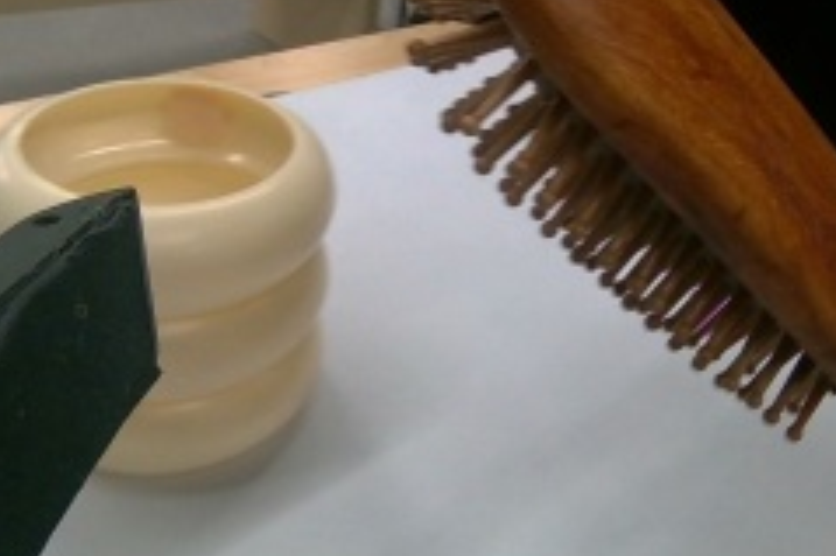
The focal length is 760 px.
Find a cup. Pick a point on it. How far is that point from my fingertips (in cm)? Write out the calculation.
Where the fingertips would meet: pixel (511, 216), depth ~ 11.2 cm
Cup: pixel (176, 257), depth ~ 19.7 cm
Forward = object depth - fingertip depth = 19.7 - 11.2 = 8.5 cm
Right of the fingertips ~ -7.9 cm
Down from the fingertips ~ 1.2 cm
Total distance = sqrt(forward**2 + right**2 + down**2) = sqrt(8.5**2 + (-7.9)**2 + 1.2**2) = 11.7 cm
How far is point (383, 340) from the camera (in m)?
0.314
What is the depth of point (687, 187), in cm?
10.8
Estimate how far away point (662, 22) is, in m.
0.109
